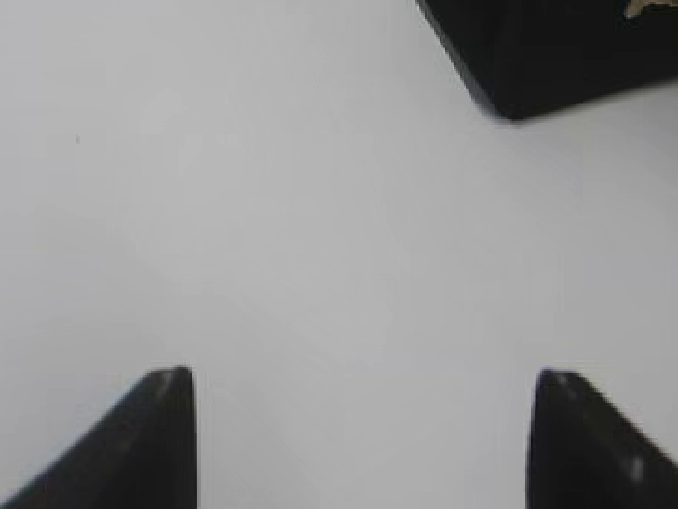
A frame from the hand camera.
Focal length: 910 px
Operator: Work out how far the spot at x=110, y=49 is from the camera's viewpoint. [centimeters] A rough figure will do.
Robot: Approximately 44 cm.
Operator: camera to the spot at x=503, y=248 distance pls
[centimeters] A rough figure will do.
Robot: Approximately 37 cm.
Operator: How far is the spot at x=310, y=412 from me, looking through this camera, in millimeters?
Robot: Approximately 330 mm.
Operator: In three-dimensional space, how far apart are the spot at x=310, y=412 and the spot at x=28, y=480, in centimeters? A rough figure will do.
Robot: Approximately 10 cm.
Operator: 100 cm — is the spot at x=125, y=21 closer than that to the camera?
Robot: Yep.
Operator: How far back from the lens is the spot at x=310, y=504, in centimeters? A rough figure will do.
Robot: Approximately 31 cm.
